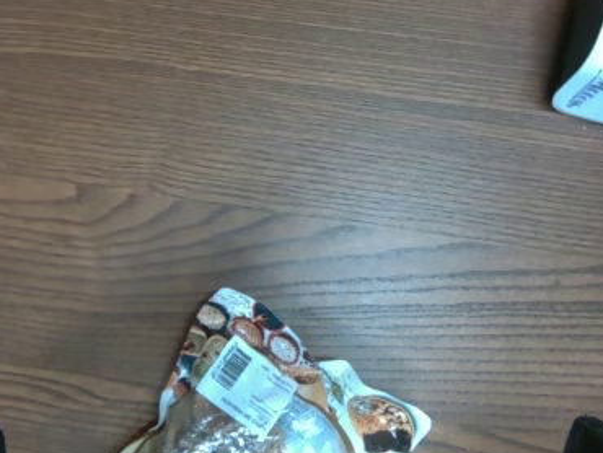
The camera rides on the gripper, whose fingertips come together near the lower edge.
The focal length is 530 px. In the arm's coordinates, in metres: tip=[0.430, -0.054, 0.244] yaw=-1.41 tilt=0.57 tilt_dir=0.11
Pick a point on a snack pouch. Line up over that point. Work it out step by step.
Snack pouch: pixel (276, 444)
Spot straight below the gripper: (263, 356)
Gap right in the picture: about 0.007 m
Gap up in the picture: about -0.049 m
Picture right, in the arm's axes = (cos(yaw), sin(yaw)) = (cos(-1.41), sin(-1.41)) = (0.160, -0.987)
Picture up, in the arm's axes = (-sin(yaw), cos(yaw)) = (0.987, 0.160)
Move = gap right * picture right + gap up * picture up = 0.007 * (0.160, -0.987) + (-0.049) * (0.987, 0.160) = (-0.047, -0.015) m
Goal = tip + move = (0.430, -0.054) + (-0.047, -0.015) = (0.383, -0.069) m
Distance to move = sqrt((-0.047)^2 + (-0.015)^2) = 0.049 m
Lined up to begin with (within 0.02 m)? 0.049 >= 0.02, so no
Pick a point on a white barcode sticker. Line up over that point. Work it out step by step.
White barcode sticker: pixel (243, 385)
Spot straight below the gripper: (263, 356)
Gap right in the picture: about -0.012 m
Gap up in the picture: about -0.016 m
Picture right, in the arm's axes = (cos(yaw), sin(yaw)) = (cos(-1.41), sin(-1.41)) = (0.160, -0.987)
Picture up, in the arm's axes = (-sin(yaw), cos(yaw)) = (0.987, 0.160)
Move = gap right * picture right + gap up * picture up = -0.012 * (0.160, -0.987) + (-0.016) * (0.987, 0.160) = (-0.018, 0.009) m
Goal = tip + move = (0.430, -0.054) + (-0.018, 0.009) = (0.412, -0.045) m
Distance to move = sqrt((-0.018)^2 + 0.009^2) = 0.02012 m
Lined up to begin with (within 0.02 m)? 0.02012 >= 0.02, so no
